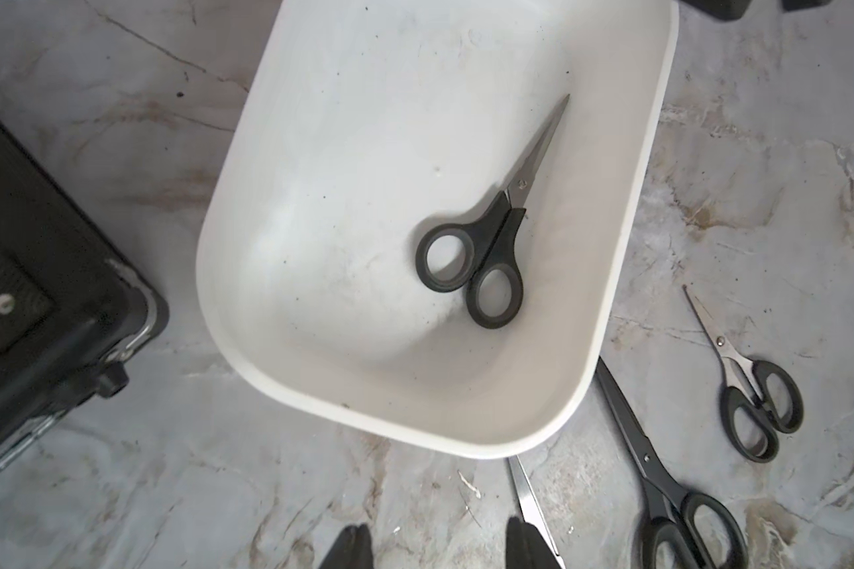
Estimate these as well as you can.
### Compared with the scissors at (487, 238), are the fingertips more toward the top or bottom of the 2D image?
The fingertips are closer to the bottom edge than the scissors at (487, 238).

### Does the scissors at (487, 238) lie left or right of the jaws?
Right, that's it.

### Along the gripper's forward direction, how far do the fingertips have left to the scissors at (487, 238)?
16.4 cm or so.

